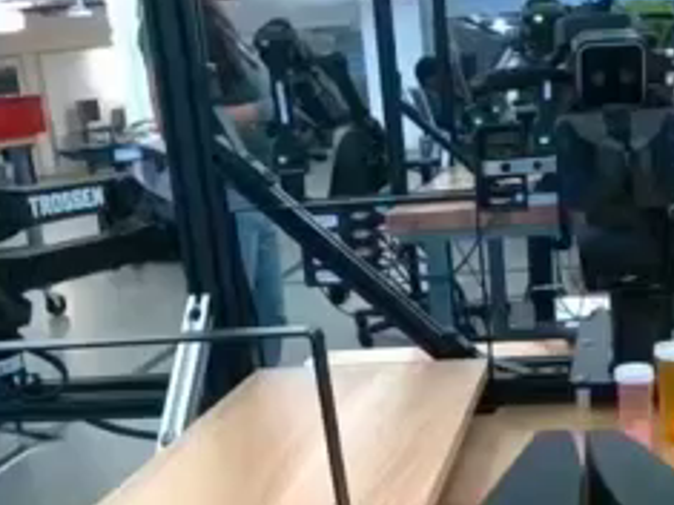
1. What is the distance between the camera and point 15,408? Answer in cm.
91 centimetres
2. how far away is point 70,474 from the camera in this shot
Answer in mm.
3314 millimetres
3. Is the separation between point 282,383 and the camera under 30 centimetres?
No
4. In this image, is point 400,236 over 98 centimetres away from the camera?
Yes
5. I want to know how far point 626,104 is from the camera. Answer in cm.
59 centimetres
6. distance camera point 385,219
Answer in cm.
227 centimetres
